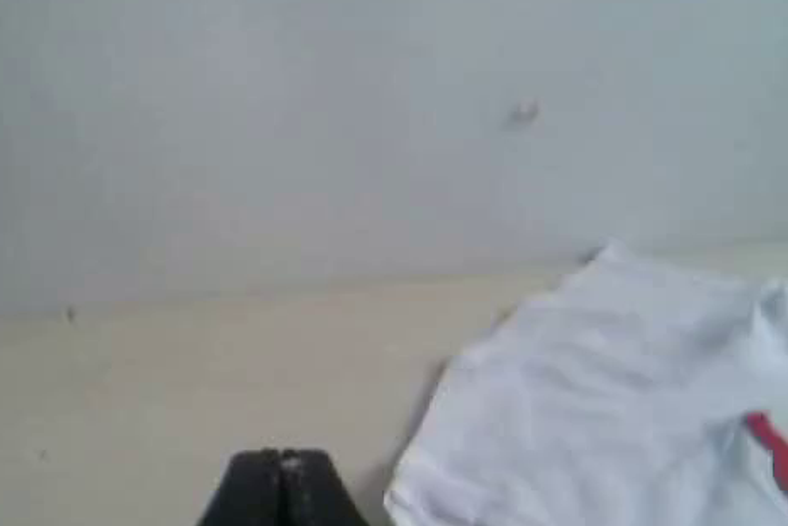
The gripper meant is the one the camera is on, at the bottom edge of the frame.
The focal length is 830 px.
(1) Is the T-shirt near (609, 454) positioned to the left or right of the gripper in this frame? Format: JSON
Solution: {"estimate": "right"}
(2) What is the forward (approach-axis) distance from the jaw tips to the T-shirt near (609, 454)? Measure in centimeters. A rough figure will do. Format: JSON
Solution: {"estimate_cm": 29}
